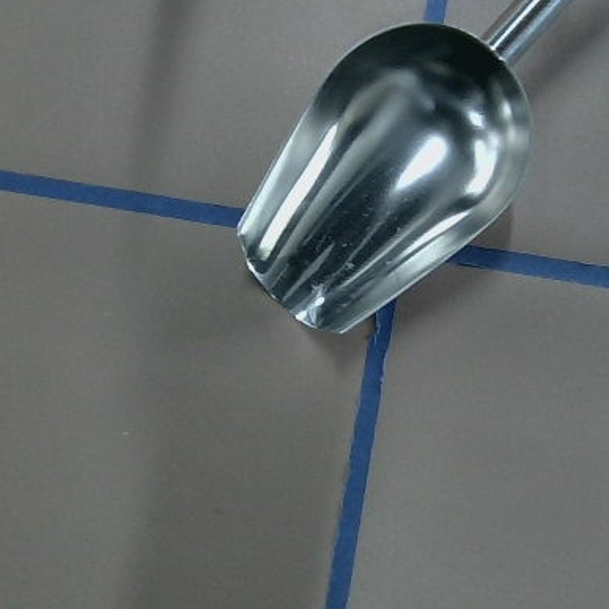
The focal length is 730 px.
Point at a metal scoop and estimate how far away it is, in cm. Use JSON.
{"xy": [405, 156], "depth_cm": 32.8}
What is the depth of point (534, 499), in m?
0.33
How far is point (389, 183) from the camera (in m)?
0.33
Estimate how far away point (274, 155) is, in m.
0.36
